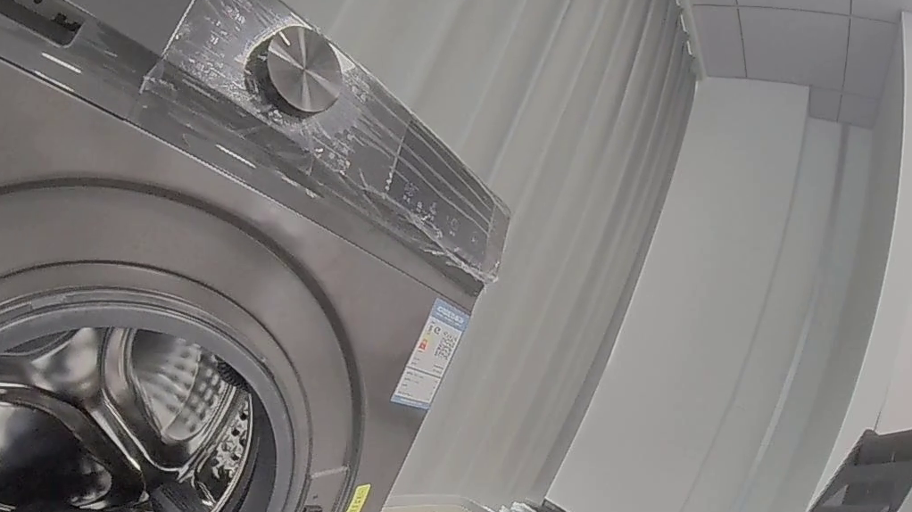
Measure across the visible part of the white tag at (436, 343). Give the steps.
Physical span ~ 11.1 cm
Edges: (409, 405), (453, 307)
Span in pixels = sqrt((453 - 409)**2 + (405 - 307)**2) = 107 px
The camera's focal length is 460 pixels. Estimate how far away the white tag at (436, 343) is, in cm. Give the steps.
Distance = focal length * physical span / span in pixels = 460 * 11.1 / 107 = 47.7 cm
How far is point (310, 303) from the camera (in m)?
0.356
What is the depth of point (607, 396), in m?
2.362
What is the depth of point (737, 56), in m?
2.086
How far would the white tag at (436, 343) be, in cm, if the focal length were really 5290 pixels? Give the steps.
Distance = focal length * physical span / span in pixels = 5290 * 11.1 / 107 = 548.8 cm
